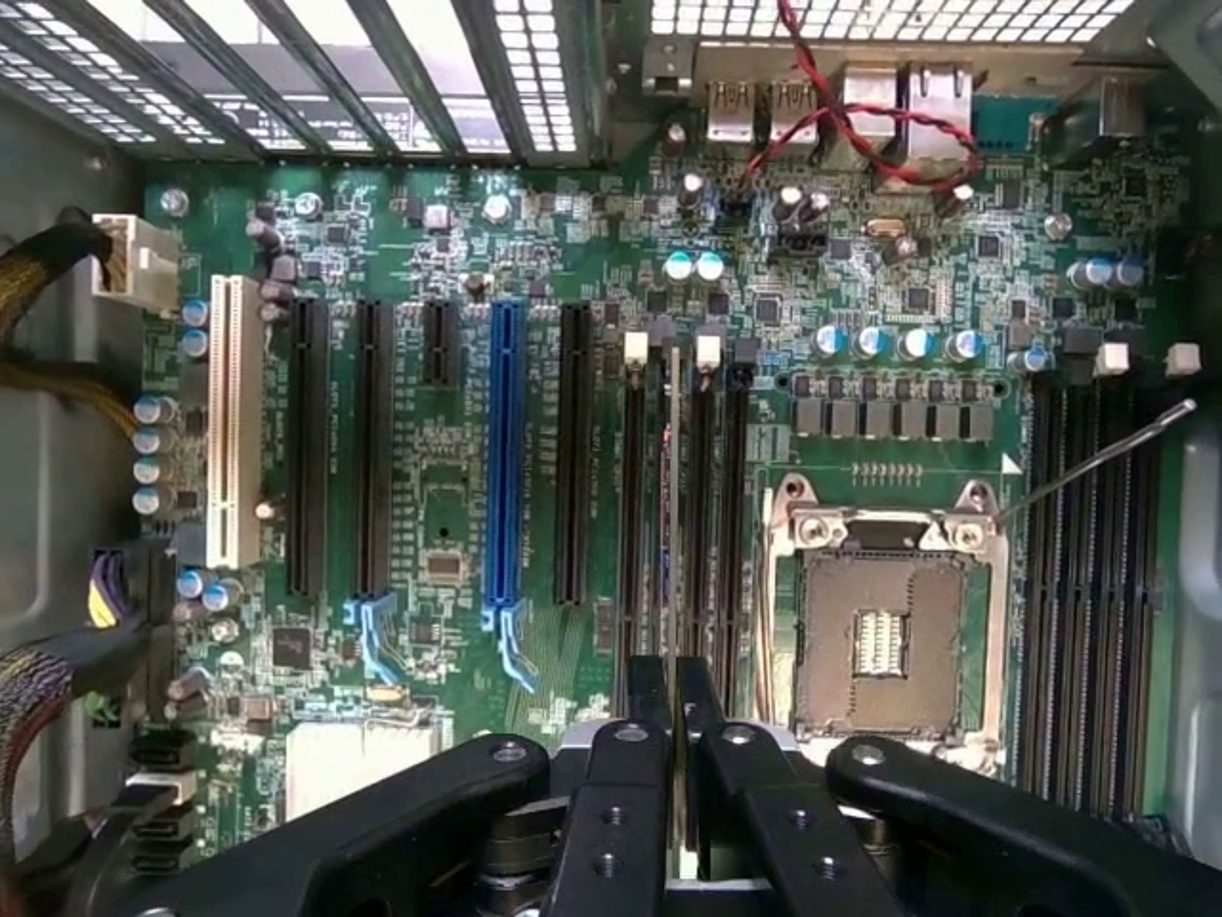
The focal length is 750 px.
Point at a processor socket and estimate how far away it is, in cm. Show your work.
Position in the image: (881, 623)
Edges: (802, 642), (958, 650)
Size in the image = √((958 - 802)² + (650 - 642)²) = 156 px
Physical size ≈ 4.8 cm
Distance = focal length × physical size / size in the image = 750 × 4.8 / 156 = 23.1 cm
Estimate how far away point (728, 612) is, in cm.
22.8
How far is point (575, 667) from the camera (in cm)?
23.3
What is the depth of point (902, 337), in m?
0.225
